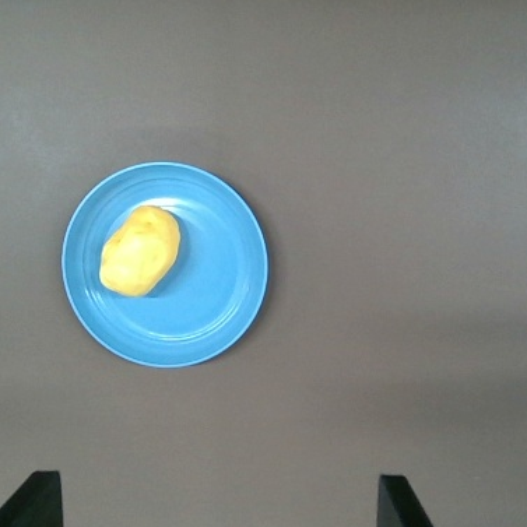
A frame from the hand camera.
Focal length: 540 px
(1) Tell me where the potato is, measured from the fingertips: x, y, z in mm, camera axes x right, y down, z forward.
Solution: [-97, -94, 324]
